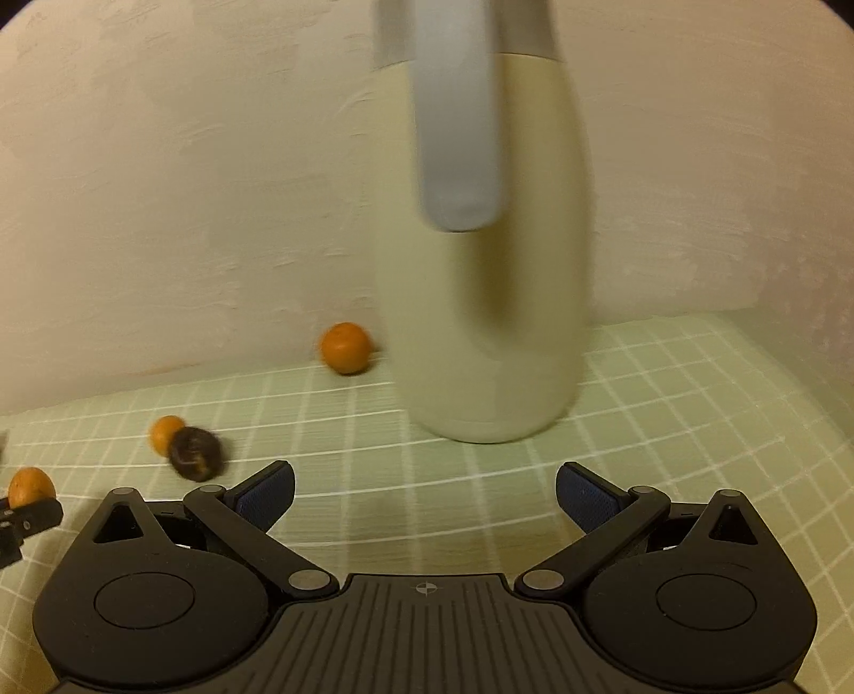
With depth measured from the camera, does `depth(the grey lid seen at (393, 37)) > depth(the orange seen at (345, 345))` hold? No
If a background remover erased everything farther away than the nearer of the orange seen at (345, 345) and the grey lid, would the orange seen at (345, 345) be erased? Yes
